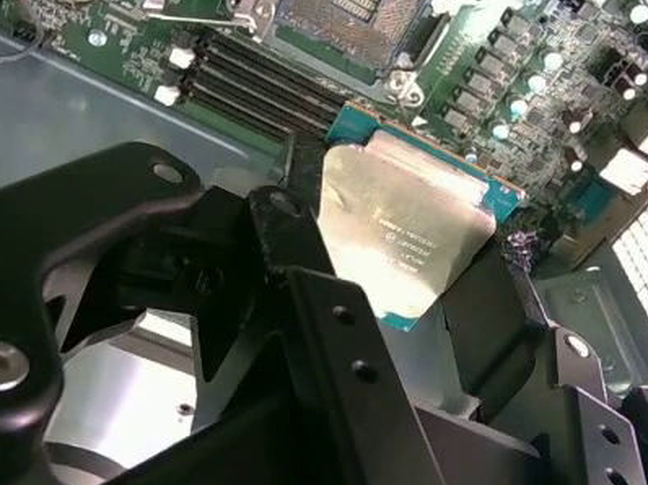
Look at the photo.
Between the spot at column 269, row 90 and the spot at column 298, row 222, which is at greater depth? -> The spot at column 269, row 90.
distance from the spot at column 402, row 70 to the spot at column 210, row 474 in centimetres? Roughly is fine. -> 26 centimeters.
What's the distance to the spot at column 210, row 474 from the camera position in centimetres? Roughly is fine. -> 7 centimeters.
